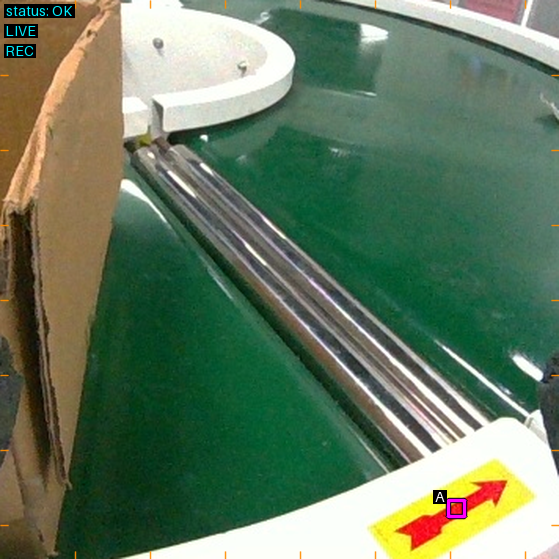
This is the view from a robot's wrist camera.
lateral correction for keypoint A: Right.
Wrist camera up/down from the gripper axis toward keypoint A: Down.
